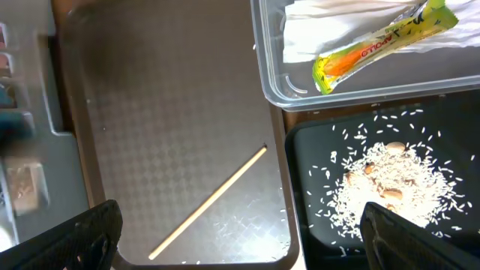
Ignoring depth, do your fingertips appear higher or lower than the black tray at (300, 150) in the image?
Lower.

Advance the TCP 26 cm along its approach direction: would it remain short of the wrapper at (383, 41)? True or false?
False.

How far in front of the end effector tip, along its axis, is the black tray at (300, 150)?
Approx. 18.9 cm.

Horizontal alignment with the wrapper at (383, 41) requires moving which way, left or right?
Right.

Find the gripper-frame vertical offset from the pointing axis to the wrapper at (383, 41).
Up 5.5 cm.

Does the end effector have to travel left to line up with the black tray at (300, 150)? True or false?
False.

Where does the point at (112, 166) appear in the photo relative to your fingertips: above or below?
Above.

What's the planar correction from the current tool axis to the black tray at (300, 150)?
Right 7.4 cm; down 6.9 cm.

